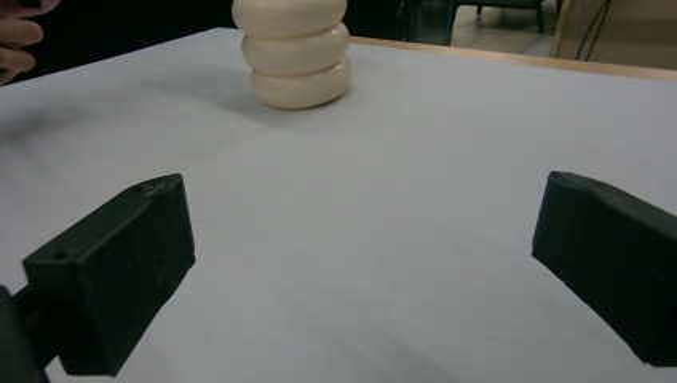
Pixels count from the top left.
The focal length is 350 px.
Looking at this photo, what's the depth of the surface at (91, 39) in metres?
0.653 m.

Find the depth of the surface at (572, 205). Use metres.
0.080 m.

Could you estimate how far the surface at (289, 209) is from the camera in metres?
0.215 m.

